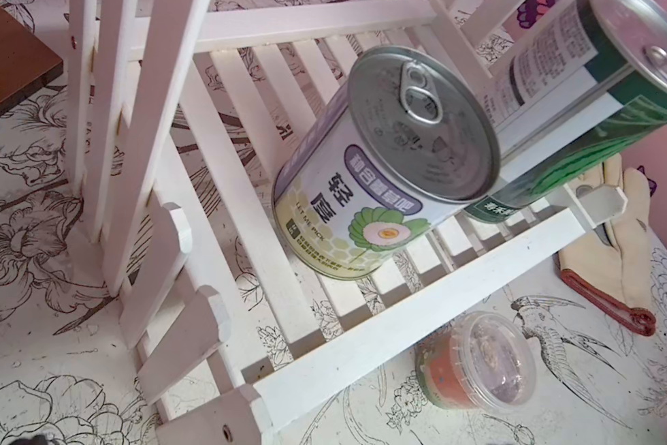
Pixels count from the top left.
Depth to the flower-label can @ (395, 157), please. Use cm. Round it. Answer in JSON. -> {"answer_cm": 18}
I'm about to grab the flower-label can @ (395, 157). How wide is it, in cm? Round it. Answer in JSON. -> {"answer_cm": 6}
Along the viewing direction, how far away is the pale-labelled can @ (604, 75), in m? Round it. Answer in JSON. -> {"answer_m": 0.21}
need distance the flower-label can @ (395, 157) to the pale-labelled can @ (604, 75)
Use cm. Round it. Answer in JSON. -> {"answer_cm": 12}
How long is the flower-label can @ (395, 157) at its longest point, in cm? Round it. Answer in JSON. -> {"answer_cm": 11}
